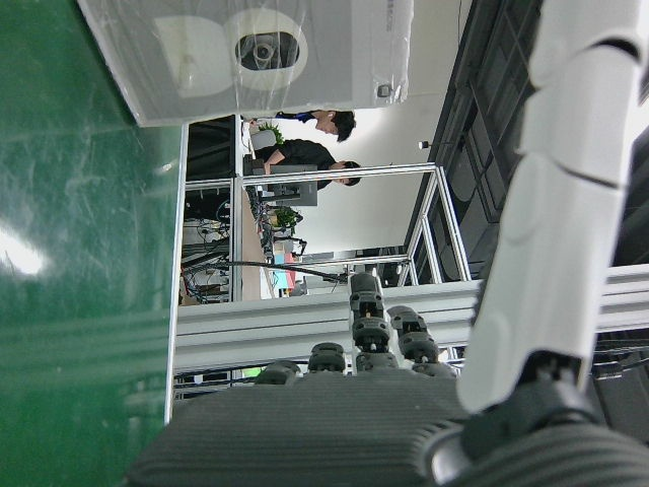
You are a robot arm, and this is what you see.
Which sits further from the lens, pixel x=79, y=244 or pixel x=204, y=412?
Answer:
I'd go with pixel x=79, y=244.
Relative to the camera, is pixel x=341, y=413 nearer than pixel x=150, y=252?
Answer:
Yes
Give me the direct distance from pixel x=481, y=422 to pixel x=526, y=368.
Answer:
It comes to 1.6 cm.
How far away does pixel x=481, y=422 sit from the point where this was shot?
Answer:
It's 10.2 cm away.
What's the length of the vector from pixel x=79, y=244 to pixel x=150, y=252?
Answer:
They're about 8.6 cm apart.
